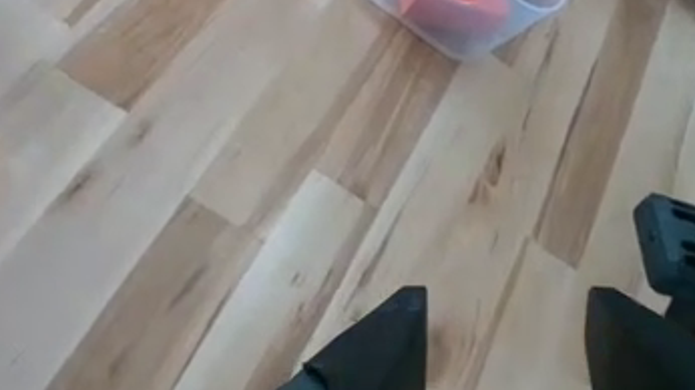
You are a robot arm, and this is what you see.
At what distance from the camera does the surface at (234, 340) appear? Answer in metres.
That's 0.321 m.
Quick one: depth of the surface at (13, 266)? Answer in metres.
Looks like 0.301 m.
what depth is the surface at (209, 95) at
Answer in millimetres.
Depth: 353 mm.
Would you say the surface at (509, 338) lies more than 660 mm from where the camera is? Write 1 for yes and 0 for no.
0
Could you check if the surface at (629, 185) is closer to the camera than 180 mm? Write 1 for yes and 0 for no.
0
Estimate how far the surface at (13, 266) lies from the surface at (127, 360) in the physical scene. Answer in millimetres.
That's roughly 62 mm.
